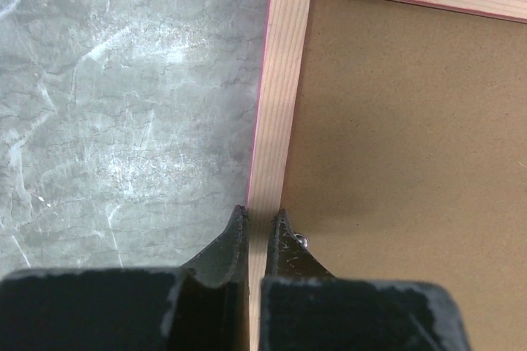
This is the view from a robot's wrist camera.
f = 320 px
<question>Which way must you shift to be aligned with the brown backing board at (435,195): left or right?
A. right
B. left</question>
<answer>A</answer>
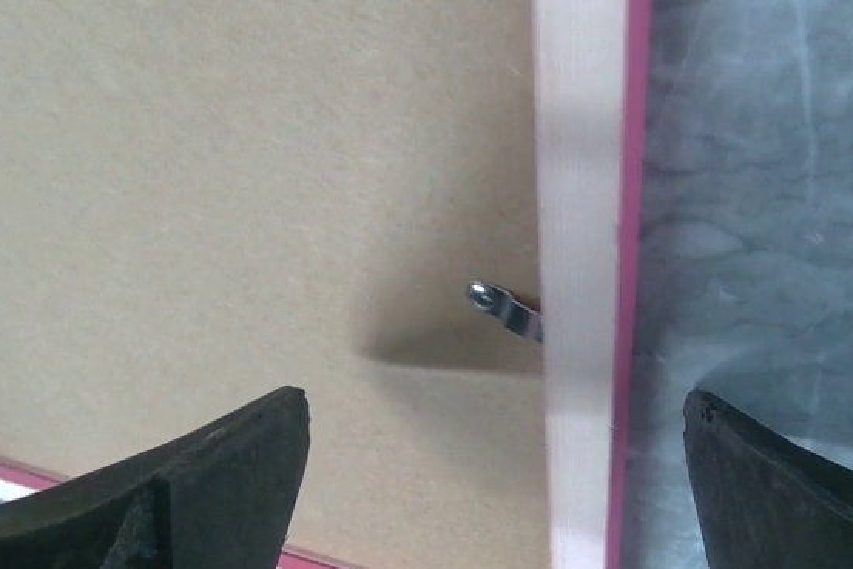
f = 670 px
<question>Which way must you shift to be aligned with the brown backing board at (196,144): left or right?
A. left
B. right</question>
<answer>A</answer>
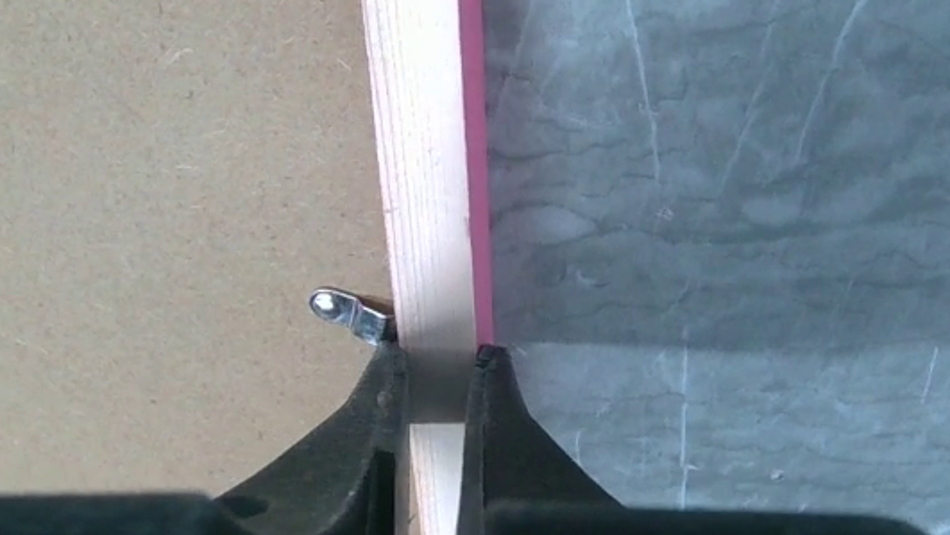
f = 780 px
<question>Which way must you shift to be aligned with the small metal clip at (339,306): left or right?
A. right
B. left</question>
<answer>B</answer>
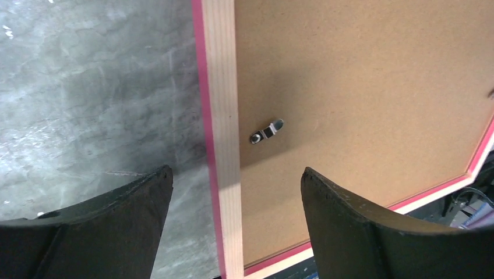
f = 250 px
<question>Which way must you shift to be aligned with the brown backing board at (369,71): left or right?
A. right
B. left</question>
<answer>A</answer>
